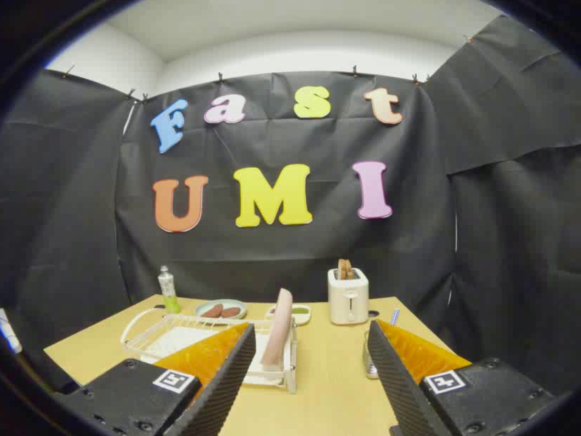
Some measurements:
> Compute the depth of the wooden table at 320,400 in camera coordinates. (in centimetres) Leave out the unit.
27.9
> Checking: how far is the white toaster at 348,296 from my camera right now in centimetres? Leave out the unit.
62.1
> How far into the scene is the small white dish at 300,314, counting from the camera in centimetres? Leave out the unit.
70.5
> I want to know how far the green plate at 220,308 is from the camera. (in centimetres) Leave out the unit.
77.1
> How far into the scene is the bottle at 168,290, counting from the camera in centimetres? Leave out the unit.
72.9
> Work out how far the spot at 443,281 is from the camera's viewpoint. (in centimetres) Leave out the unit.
88.6
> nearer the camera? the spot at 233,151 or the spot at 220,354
spot at 220,354
